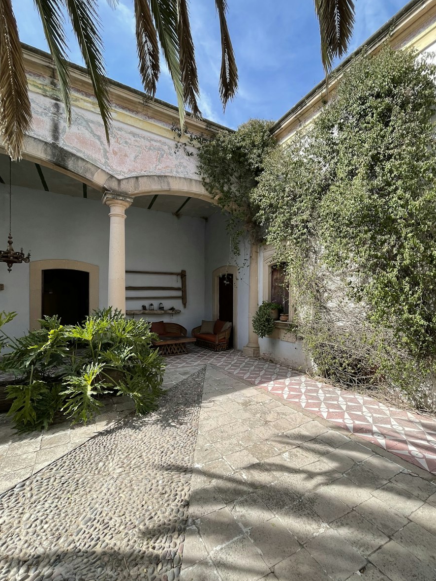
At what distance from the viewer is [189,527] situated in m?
1.63

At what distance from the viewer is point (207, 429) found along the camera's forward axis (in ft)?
9.47

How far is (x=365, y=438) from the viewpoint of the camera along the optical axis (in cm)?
265

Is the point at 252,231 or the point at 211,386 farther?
the point at 252,231

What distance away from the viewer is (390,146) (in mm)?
3474

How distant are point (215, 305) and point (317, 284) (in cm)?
493

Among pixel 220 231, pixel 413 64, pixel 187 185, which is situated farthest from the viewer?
pixel 220 231

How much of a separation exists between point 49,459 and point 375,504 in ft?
8.78

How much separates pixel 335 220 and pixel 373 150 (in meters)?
0.96

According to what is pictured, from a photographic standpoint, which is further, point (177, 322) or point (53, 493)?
point (177, 322)

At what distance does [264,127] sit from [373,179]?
3.40m

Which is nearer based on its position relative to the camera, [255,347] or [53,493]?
[53,493]

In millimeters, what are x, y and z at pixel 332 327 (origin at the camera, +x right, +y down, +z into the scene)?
(1865, 602, 4258)

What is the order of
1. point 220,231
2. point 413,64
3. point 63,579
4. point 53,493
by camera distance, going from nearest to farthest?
point 63,579 → point 53,493 → point 413,64 → point 220,231

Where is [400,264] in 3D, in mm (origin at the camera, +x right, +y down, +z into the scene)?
(2252, -310, 3235)

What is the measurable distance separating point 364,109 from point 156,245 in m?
6.73

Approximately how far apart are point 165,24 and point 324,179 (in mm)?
3061

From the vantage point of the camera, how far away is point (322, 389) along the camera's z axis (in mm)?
4124

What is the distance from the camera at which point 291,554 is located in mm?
1425

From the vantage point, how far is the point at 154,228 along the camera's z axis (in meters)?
9.03

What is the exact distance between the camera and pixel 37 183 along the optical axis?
281 inches

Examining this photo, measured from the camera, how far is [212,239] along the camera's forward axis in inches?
366

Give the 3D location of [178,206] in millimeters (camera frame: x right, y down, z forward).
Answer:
(-1235, -2669, 8769)
